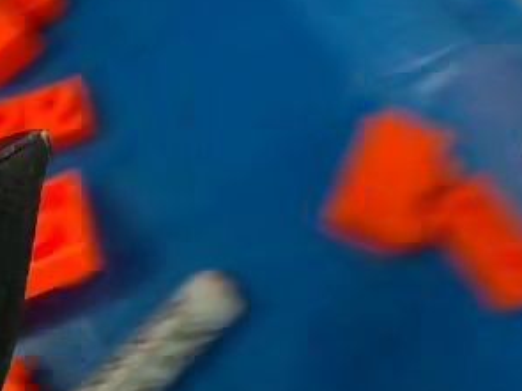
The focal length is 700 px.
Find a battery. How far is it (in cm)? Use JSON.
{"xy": [151, 352], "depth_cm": 15.7}
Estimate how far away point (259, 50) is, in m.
0.19
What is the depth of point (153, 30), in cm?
20.2
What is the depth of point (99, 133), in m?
0.19
